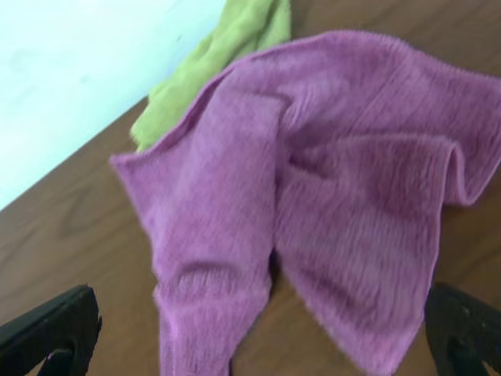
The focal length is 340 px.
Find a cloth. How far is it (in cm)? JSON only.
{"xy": [341, 135], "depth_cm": 20.4}
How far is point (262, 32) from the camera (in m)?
0.250
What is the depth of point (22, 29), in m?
0.278
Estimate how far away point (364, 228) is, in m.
0.173
